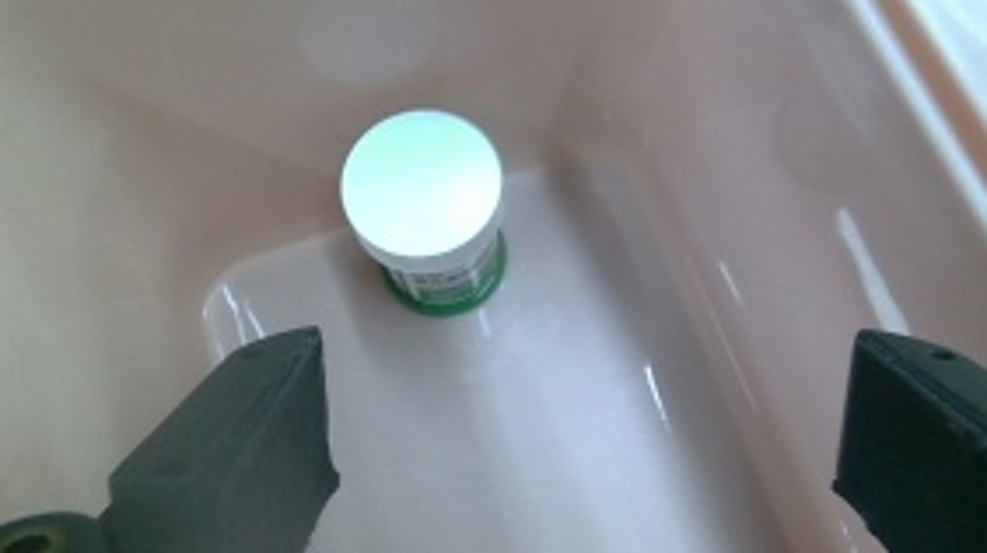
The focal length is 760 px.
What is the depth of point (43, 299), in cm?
15.4
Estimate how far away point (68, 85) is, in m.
0.155
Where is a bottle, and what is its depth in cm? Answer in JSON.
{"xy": [421, 211], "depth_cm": 18.3}
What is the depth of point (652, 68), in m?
0.207
